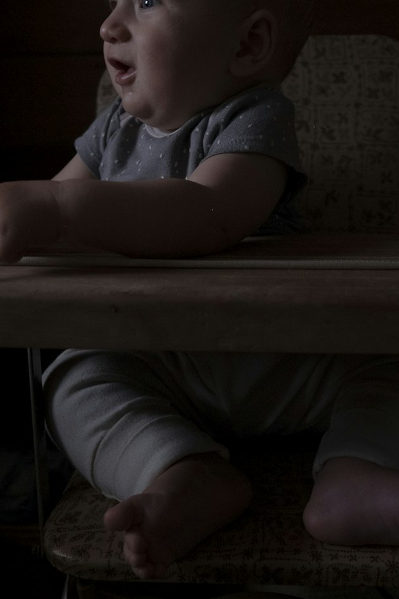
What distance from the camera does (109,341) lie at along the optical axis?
19.2 inches

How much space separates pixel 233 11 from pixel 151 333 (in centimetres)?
39

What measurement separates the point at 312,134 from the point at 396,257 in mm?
541

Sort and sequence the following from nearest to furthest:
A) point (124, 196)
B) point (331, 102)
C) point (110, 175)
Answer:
1. point (124, 196)
2. point (110, 175)
3. point (331, 102)

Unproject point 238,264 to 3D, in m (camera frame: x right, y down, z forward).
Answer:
(0.03, -0.03, 0.57)

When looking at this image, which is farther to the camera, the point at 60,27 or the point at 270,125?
the point at 60,27

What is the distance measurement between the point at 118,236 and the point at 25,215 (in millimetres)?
72

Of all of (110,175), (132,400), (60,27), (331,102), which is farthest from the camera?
(60,27)

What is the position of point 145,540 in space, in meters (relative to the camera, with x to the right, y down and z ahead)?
(-0.04, 0.18, 0.57)

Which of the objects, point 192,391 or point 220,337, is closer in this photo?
point 220,337

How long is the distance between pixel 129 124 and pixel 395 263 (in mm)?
460

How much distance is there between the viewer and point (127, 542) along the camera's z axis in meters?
0.57

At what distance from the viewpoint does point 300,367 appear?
28.9 inches

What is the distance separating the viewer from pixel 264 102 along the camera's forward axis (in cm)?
76

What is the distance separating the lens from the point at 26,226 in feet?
1.73

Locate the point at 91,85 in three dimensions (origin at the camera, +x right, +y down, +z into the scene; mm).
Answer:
(-190, -377, 1336)

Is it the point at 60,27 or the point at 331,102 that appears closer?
the point at 331,102

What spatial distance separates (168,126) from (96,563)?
45 cm

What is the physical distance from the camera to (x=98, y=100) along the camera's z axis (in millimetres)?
1106

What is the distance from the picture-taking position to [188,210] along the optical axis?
592 millimetres

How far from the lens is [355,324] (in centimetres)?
47

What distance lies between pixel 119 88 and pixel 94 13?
0.59 m

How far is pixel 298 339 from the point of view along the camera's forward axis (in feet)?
1.54
